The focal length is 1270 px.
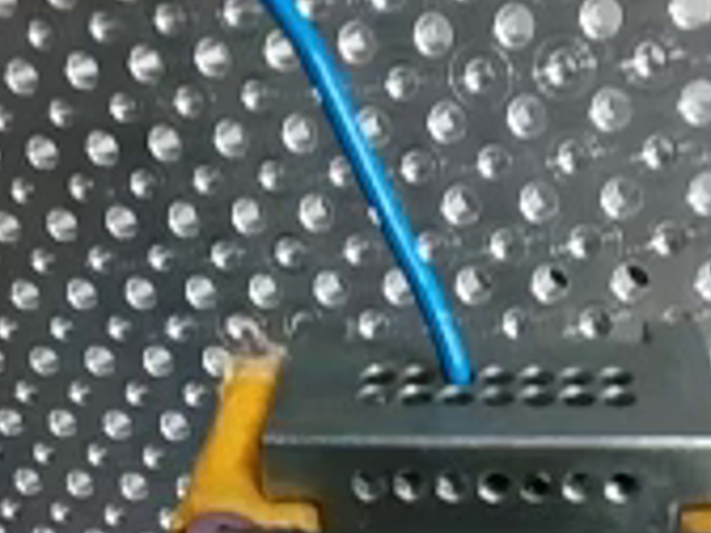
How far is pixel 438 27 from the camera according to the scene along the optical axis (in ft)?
0.962

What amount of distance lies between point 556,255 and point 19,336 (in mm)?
171

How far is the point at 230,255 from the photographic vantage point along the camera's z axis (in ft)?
1.128

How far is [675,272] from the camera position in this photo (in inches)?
11.07

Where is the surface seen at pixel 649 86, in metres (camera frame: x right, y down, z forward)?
(0.063, -0.039, 0.272)

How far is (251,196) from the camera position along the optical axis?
33.1cm

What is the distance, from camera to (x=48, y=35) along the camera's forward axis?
1.152 ft

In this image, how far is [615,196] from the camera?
285 millimetres

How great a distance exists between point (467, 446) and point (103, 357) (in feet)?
0.899

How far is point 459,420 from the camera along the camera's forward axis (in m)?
0.116

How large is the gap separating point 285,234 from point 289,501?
21.4 cm

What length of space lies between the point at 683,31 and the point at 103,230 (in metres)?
0.170

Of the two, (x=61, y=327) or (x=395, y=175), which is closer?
(x=395, y=175)

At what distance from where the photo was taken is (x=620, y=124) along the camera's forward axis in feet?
0.912

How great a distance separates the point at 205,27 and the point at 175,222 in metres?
0.054

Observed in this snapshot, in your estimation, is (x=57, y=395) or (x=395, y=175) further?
(x=57, y=395)

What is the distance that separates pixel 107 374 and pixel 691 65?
0.192 m

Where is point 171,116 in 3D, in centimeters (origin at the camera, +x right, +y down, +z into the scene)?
(-4.6, -3.8, 33.6)

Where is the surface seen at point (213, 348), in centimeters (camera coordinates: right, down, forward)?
(-3.8, 2.3, 35.2)

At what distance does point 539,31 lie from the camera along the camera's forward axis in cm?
28.1
